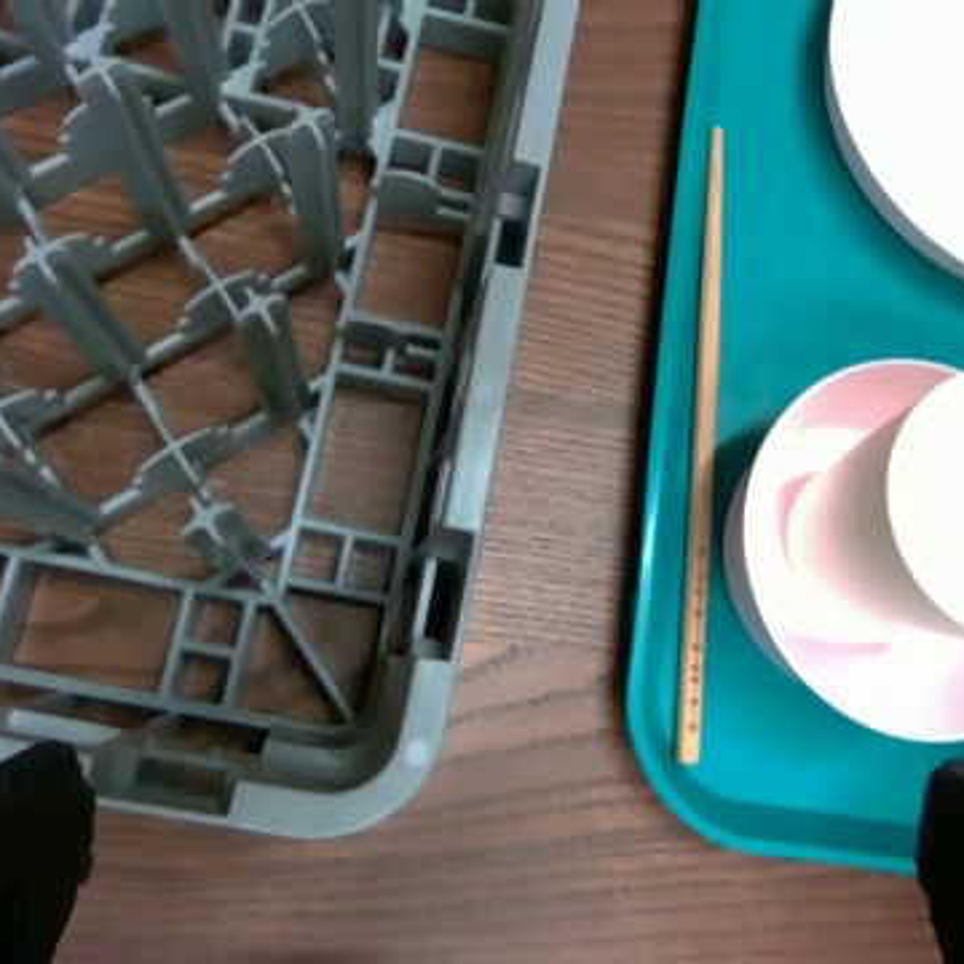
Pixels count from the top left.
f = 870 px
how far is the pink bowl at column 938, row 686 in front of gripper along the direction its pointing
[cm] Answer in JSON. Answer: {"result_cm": 15.0}
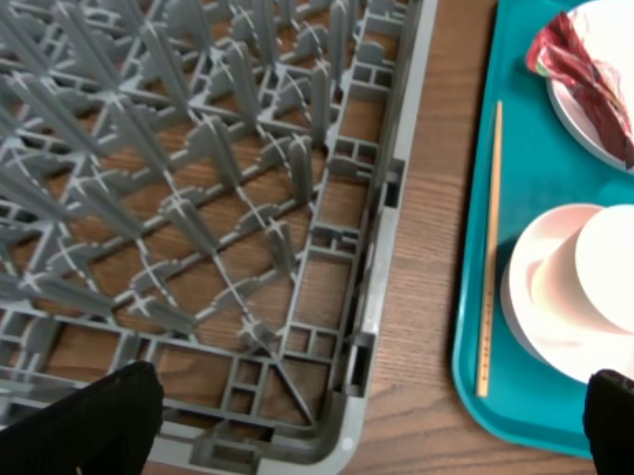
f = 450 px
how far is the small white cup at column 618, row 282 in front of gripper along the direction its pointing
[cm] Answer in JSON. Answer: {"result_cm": 13.8}
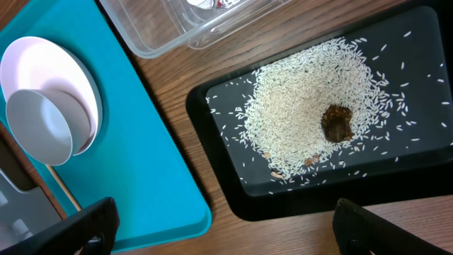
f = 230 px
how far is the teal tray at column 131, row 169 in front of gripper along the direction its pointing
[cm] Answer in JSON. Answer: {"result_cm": 24.3}
